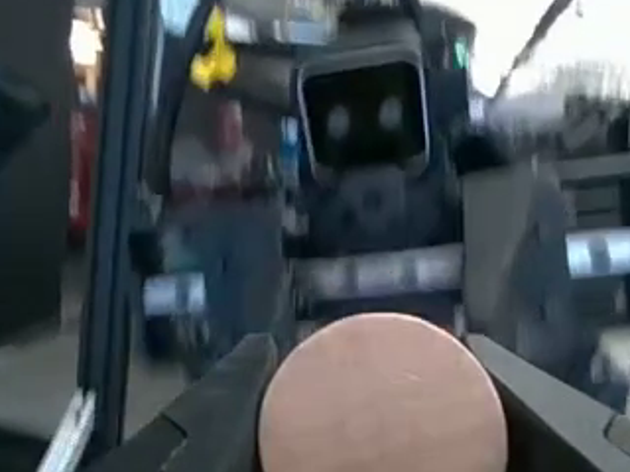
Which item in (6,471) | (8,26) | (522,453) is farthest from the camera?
(8,26)

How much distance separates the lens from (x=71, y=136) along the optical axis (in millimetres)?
3233

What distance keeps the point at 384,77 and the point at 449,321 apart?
0.272 ft

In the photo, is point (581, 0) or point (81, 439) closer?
point (81, 439)

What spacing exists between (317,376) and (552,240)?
0.447 ft

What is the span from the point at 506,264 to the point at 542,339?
0.026 m

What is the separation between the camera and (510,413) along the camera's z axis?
0.080 meters

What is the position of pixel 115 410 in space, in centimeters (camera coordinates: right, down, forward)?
(-17.6, 15.4, 55.0)

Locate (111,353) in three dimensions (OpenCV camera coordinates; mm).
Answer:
(-176, 101, 541)

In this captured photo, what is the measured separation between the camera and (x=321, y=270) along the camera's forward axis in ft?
0.707

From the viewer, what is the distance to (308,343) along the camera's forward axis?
7.9 cm

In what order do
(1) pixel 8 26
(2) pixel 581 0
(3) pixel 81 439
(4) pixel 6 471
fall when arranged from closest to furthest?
1. (3) pixel 81 439
2. (4) pixel 6 471
3. (1) pixel 8 26
4. (2) pixel 581 0

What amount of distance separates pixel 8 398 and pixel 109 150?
89.62 inches

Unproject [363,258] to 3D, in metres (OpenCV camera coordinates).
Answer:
(0.016, 0.008, 0.215)

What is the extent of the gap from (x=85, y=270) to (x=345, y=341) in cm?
50.3

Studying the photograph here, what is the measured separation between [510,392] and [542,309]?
0.383ft

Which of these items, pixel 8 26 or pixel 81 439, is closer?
pixel 81 439

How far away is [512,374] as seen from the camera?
3.44 inches

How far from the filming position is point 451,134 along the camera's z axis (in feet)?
0.739

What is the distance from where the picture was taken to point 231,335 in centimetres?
20.7

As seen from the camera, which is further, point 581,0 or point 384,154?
point 581,0

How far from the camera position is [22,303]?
2996 millimetres

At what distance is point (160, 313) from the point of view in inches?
8.42
